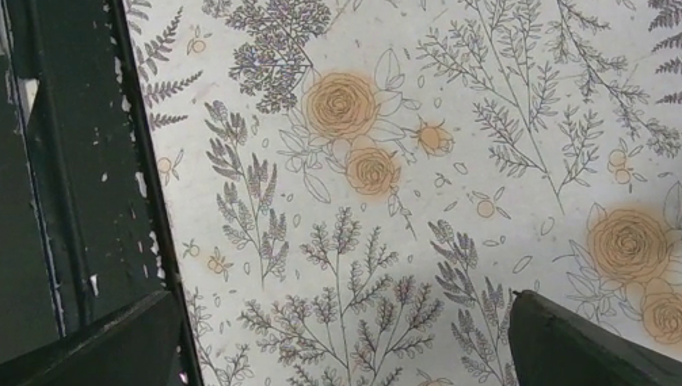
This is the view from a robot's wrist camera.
**Estimate depth: the point at (3,207).
A: 15.3 cm
B: 22.4 cm
C: 32.6 cm**
C: 32.6 cm

**The point at (575,18) and the point at (557,366): which of them is farther from the lens?
A: the point at (575,18)
B: the point at (557,366)**
A: the point at (575,18)

**Where along the depth axis is the point at (246,6), counting from the camera?
A: 73.2 cm
B: 35.2 cm**
B: 35.2 cm

**distance camera the point at (57,285)
A: 21.5 cm
B: 31.5 cm
C: 14.7 cm**
B: 31.5 cm

**distance the point at (246,6) and the point at (575,18)
A: 38.0 cm
B: 19.0 cm
C: 26.8 cm
D: 53.7 cm**
B: 19.0 cm

**Say whether the point at (530,209) is located less than 10 cm from the camera that shot this.
A: Yes
B: No**
B: No

**How far from the camera would you say the point at (547,247) is?
A: 30.8 cm
B: 5.1 cm
C: 9.3 cm
D: 16.9 cm**
A: 30.8 cm

**How far is the point at (557,366) from the point at (547,247)?
A: 20.5 cm
B: 45.1 cm**
A: 20.5 cm

